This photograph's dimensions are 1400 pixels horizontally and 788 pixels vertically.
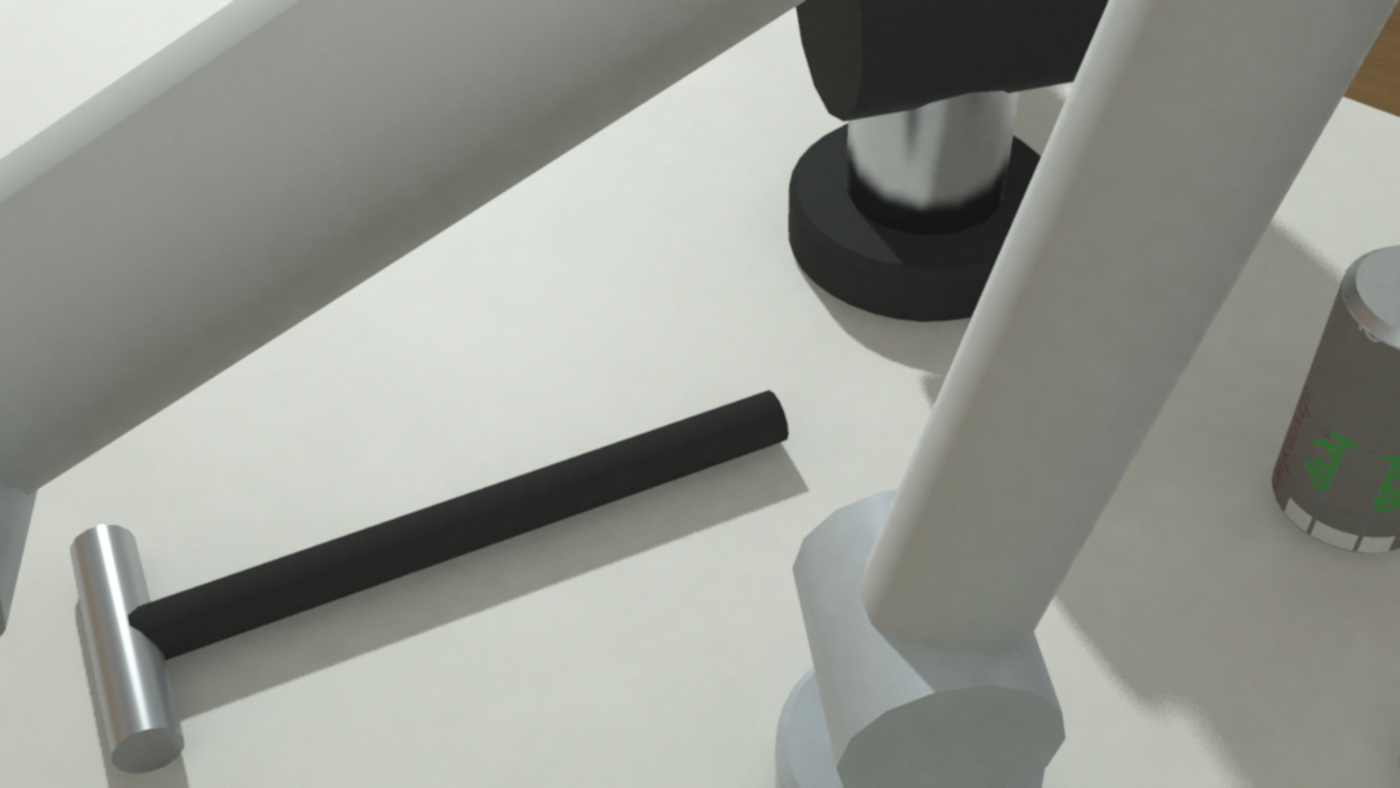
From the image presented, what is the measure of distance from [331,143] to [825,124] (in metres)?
0.637

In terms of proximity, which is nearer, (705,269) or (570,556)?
(570,556)

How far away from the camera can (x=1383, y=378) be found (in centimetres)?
58.1

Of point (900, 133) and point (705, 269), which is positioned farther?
point (705, 269)

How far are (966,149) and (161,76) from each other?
49.8 cm

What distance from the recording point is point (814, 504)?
0.677 m

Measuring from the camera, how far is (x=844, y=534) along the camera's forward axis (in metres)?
0.509

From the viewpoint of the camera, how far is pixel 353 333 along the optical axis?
0.763 m

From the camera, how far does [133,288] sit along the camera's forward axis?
0.896 feet

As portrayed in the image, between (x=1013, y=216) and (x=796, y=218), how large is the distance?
0.108 metres

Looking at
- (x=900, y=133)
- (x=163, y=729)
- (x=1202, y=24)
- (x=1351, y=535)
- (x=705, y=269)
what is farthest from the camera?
(x=705, y=269)

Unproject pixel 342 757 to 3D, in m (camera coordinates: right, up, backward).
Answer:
(-0.139, -0.141, -0.593)

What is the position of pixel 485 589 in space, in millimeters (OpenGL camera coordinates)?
(-91, -83, -648)

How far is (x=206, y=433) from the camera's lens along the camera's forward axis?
0.717m

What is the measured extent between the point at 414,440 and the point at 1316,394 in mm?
394

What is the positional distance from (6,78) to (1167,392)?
786 millimetres

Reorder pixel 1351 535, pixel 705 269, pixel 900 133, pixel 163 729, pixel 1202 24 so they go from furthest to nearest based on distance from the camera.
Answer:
pixel 705 269 → pixel 900 133 → pixel 1351 535 → pixel 163 729 → pixel 1202 24

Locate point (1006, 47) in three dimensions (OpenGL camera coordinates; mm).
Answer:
(134, 151, -665)

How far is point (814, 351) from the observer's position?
2.446ft

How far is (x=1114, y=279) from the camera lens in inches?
14.49

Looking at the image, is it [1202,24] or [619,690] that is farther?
[619,690]

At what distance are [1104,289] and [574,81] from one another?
0.161 metres

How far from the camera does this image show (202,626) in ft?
2.016
